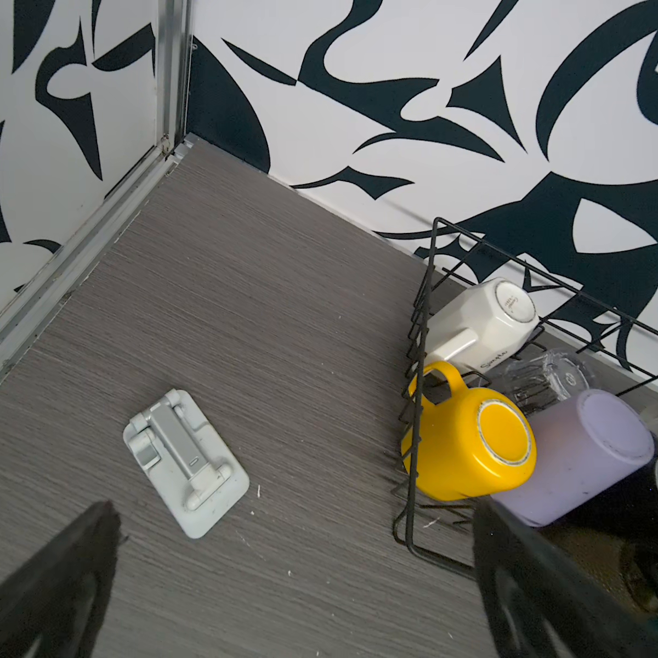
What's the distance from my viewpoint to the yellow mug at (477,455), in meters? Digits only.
0.298
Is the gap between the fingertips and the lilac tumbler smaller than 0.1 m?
no
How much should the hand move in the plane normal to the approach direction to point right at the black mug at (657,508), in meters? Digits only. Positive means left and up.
[-0.333, -0.208]
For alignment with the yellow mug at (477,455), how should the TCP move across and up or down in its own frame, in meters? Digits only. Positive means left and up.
[-0.153, -0.142]
